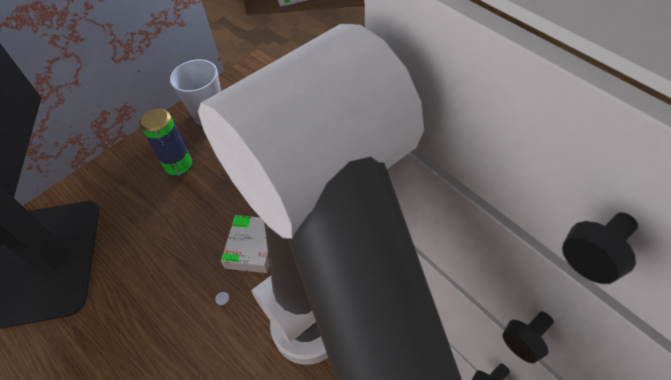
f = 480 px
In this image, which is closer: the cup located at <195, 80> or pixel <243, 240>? I'd say pixel <243, 240>.
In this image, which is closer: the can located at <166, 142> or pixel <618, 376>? I'd say pixel <618, 376>.
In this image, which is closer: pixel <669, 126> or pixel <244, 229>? I'd say pixel <669, 126>.
